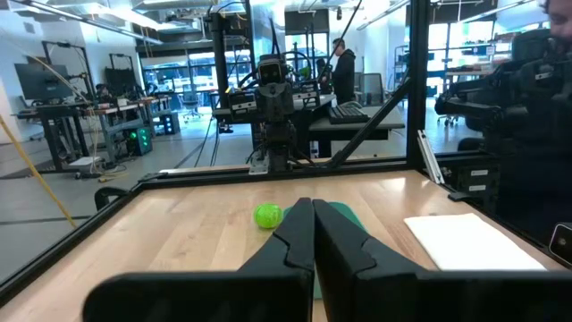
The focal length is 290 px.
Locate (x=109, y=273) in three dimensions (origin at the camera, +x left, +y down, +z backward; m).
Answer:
(0.259, 0.159, -0.415)

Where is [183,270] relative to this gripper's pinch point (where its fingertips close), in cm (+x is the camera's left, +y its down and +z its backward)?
(15.9, 13.3, -30.0)

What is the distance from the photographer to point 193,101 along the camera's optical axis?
493.6 cm

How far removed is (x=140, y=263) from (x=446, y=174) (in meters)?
0.722

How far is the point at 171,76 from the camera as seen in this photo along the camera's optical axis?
16.005 feet

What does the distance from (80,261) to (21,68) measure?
3.941 meters

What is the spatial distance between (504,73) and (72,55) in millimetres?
4966

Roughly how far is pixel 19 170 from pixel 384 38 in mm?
5740

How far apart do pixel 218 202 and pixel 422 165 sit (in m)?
0.507

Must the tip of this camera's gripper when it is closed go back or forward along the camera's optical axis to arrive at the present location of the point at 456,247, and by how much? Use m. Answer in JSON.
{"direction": "forward", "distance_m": 0.299}

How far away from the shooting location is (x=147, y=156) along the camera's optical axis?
4037 mm

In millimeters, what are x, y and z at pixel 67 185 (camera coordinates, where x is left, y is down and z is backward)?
(2513, 250, -3261)

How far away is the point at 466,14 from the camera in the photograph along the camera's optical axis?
14.249 feet

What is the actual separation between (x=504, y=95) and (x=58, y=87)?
4251mm

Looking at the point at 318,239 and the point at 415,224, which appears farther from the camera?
the point at 415,224

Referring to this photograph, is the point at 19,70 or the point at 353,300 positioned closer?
the point at 353,300

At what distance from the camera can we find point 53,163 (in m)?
3.823

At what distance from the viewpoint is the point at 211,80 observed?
495.2 cm

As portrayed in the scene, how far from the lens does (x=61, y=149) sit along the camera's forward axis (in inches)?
145.86

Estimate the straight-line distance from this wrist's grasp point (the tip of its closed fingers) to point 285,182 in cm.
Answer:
62.2

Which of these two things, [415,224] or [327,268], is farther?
[415,224]

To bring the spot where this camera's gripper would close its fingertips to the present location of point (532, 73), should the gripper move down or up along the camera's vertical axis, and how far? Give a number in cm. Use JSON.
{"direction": "up", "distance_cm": 23.4}

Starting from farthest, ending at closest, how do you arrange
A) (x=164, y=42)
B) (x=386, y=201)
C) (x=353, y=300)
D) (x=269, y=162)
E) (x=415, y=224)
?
1. (x=164, y=42)
2. (x=269, y=162)
3. (x=386, y=201)
4. (x=415, y=224)
5. (x=353, y=300)

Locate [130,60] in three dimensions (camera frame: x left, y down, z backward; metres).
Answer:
(2.563, -1.672, -4.653)

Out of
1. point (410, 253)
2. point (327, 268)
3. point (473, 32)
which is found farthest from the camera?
point (473, 32)

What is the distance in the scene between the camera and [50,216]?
2.497 m

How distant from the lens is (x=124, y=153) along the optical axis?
4083 mm
